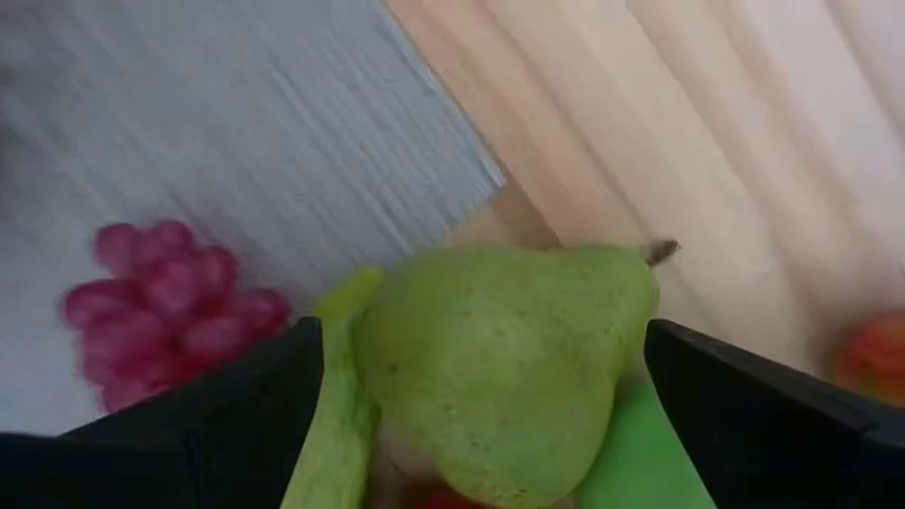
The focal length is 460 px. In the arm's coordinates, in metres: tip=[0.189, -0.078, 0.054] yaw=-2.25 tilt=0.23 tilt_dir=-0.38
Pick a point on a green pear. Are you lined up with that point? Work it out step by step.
Green pear: at (502, 359)
Where the gripper would land: (492, 323)
Gap right in the picture ≈ 0.003 m
Gap up in the picture ≈ -0.010 m
Picture right, in the arm's axes = (cos(yaw), sin(yaw)) = (cos(-2.25), sin(-2.25)) = (-0.628, -0.778)
Picture up, in the arm's axes = (-sin(yaw), cos(yaw)) = (0.778, -0.628)
Move = gap right × picture right + gap up × picture up = 0.003 × (-0.628, -0.778) + (-0.010) × (0.778, -0.628) = (-0.010, 0.004) m
Goal = tip + move = (0.189, -0.078) + (-0.010, 0.004) = (0.179, -0.074) m
Length of the move = √((-0.010)² + 0.004²) = 0.011 m
Lined up (within 0.02 m)? 0.011 < 0.02, so yes
